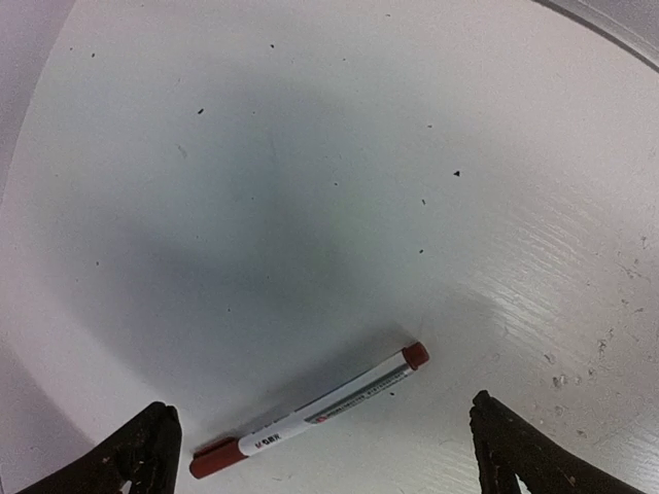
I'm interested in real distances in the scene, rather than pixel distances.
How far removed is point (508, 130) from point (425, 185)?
4.4 cm

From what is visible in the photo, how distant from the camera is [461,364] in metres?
0.136

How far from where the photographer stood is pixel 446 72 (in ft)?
0.441

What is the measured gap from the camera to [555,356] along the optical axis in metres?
0.125

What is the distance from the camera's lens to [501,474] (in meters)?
0.076

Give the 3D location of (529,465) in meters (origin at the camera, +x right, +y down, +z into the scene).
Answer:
(0.049, 0.051, 0.063)

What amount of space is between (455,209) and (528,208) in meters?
0.032

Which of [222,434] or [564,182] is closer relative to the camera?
[564,182]

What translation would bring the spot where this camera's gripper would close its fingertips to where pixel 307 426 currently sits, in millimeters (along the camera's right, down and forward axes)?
(-9, 28, 49)

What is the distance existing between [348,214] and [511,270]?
72 mm

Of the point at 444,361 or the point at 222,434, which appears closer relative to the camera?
the point at 444,361

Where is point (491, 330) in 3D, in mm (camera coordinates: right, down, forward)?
(70, 34, 133)

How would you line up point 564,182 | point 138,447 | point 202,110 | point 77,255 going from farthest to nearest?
point 77,255, point 202,110, point 564,182, point 138,447

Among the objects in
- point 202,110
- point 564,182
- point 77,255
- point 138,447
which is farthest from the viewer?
point 77,255

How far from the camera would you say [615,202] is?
0.117 m

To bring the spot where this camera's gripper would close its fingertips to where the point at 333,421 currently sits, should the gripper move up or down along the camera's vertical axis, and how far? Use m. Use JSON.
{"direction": "down", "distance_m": 0.029}

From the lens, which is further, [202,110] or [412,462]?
[202,110]

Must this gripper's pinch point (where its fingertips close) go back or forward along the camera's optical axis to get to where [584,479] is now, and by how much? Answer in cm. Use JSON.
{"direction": "back", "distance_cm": 4.7}

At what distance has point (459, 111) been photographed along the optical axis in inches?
5.27

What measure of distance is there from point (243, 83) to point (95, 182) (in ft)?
0.371

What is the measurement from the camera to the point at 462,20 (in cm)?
13.1

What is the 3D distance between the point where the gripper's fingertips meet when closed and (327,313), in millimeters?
61

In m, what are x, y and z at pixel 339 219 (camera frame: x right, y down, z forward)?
(0.007, -0.012, 0.148)

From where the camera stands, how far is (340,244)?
14.8 centimetres

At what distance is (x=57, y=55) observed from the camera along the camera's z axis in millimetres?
207

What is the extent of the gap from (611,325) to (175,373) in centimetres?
21.6

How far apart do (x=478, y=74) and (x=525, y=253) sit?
79mm
